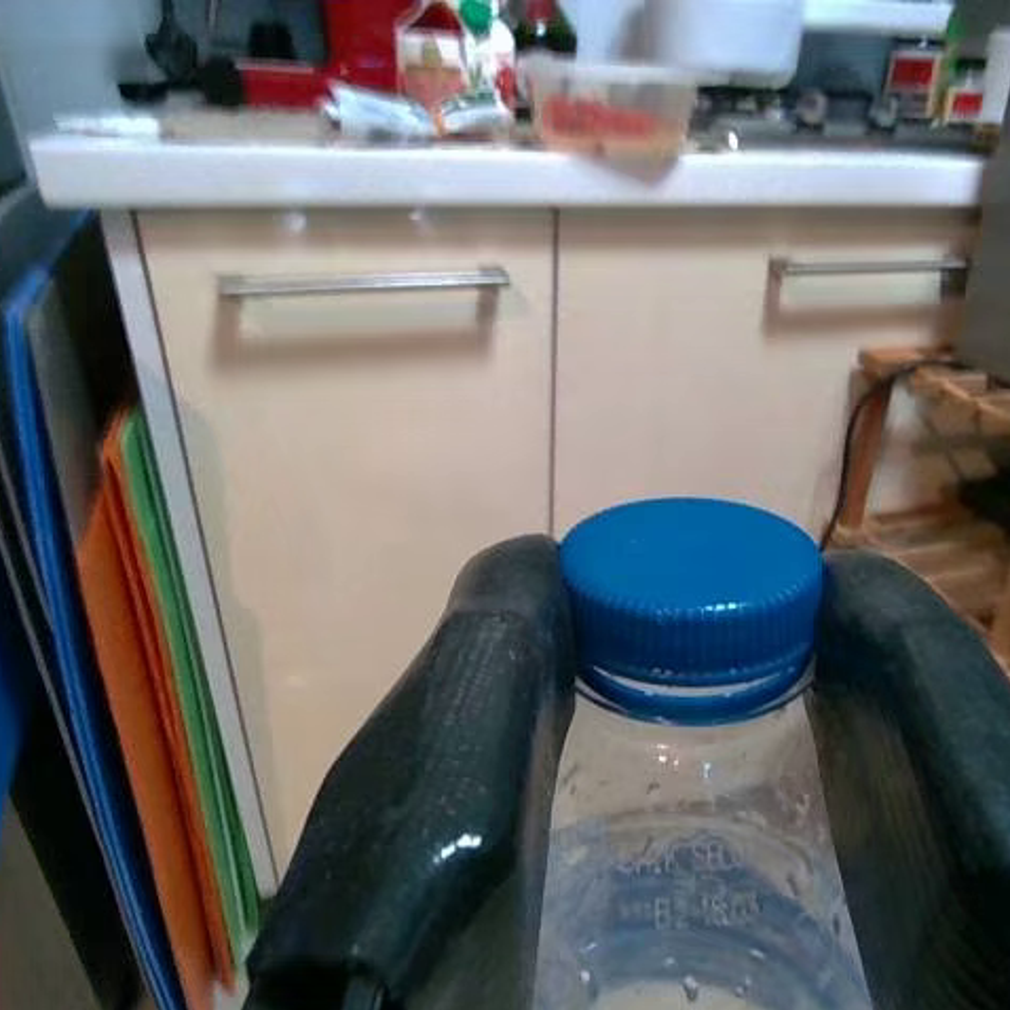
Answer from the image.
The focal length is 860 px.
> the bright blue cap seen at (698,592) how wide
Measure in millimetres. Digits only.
24
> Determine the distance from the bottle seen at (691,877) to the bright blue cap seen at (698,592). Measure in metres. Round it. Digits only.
0.03
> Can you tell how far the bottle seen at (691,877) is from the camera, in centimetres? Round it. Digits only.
9
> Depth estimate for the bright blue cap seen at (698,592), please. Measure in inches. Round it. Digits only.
3
